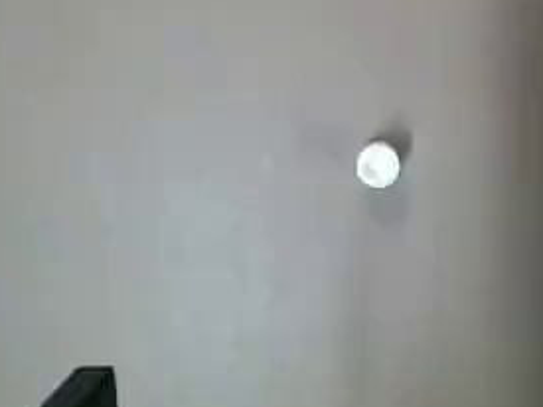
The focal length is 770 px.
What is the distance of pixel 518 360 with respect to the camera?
654mm

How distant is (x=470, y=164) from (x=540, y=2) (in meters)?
0.146

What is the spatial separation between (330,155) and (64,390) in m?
0.517

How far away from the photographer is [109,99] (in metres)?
0.666

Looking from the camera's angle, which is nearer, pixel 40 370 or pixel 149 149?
pixel 149 149

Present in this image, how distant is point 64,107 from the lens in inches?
26.49

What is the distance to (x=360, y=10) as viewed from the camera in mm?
620

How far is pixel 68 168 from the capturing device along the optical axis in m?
0.682

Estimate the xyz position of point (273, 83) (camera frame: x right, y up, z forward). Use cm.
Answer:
(0.3, 10.0, 64.2)

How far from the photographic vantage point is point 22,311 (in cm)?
71.2

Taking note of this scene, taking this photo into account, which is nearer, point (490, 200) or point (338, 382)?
point (490, 200)

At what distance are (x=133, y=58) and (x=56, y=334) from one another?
0.821 ft

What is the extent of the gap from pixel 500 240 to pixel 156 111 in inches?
12.20

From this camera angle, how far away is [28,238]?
0.699 metres

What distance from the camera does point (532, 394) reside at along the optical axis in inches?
25.89

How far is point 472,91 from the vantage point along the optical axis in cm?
61.8

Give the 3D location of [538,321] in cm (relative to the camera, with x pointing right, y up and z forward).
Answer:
(22.9, -10.2, 64.5)

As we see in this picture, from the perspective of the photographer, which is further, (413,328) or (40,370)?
(40,370)

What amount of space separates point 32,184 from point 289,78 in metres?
0.238

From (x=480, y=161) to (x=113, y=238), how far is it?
320mm

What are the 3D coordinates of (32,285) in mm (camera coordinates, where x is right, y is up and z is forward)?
(-202, -68, 706)
